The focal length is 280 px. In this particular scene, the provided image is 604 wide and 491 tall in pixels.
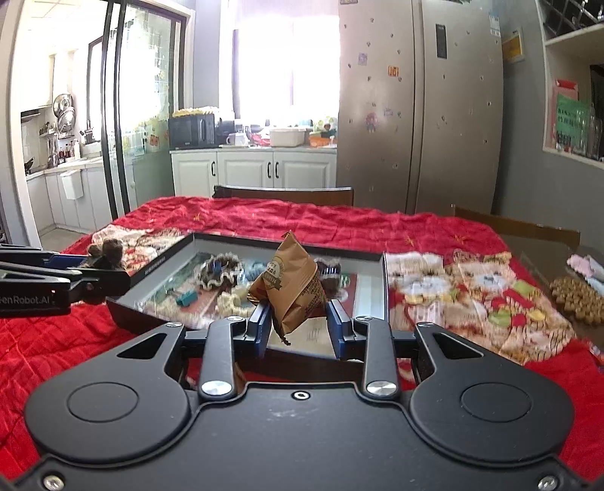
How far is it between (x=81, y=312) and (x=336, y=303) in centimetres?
37.4

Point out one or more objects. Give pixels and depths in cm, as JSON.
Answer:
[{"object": "brown packet", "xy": [291, 287], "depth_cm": 13.0}]

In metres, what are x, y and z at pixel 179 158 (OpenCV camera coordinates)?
(-0.967, -0.634, 2.049)

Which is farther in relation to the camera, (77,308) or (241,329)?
(77,308)

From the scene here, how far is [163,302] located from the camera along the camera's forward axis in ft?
1.083

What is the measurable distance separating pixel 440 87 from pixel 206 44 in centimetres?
202.0

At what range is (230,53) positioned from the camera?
2.061 m

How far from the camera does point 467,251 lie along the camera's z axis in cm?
47.0

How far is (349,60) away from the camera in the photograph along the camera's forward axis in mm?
1216

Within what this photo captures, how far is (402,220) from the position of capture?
0.617 m

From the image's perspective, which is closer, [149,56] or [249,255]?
[249,255]

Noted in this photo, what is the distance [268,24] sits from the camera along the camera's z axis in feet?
6.270

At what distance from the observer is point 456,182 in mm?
1316

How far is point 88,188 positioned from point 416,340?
121.27 inches

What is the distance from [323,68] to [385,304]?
7.212 feet

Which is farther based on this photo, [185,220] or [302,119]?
[302,119]

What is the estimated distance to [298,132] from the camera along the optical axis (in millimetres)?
1898

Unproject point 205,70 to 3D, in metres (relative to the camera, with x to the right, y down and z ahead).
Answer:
(-0.848, -1.493, 2.100)
